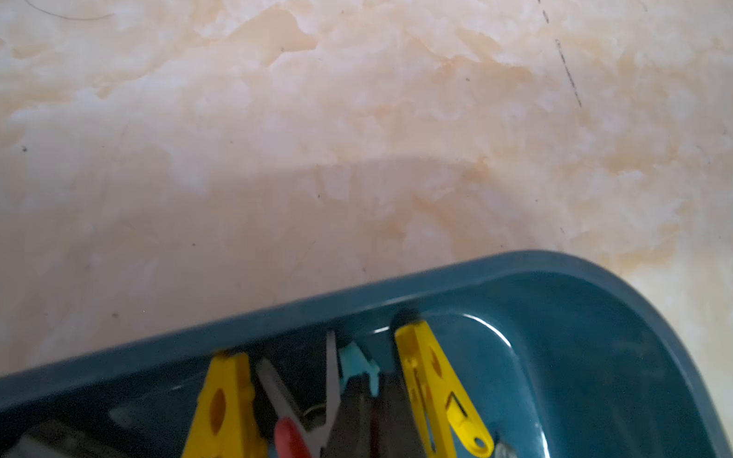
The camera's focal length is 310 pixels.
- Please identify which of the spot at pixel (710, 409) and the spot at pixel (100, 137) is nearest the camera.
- the spot at pixel (710, 409)
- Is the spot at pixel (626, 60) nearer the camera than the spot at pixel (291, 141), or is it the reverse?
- the spot at pixel (291, 141)
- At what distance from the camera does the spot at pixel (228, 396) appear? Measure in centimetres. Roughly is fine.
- 10 cm
